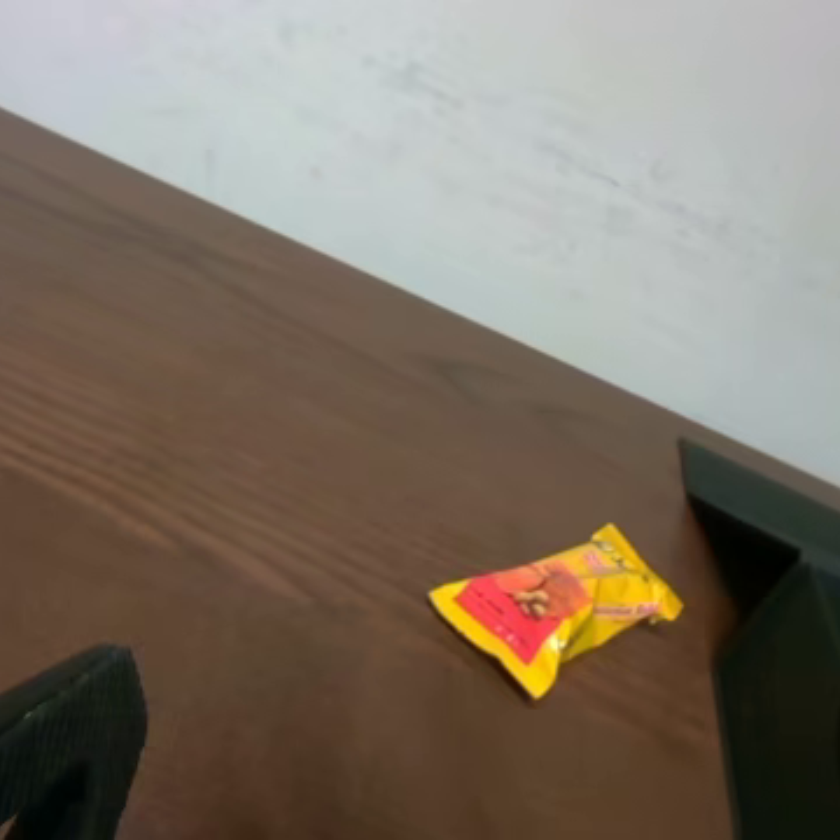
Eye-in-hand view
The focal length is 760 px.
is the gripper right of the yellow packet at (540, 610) no
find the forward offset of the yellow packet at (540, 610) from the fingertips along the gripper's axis It's 7.4 inches.
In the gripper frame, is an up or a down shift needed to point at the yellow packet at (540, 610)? It's down.
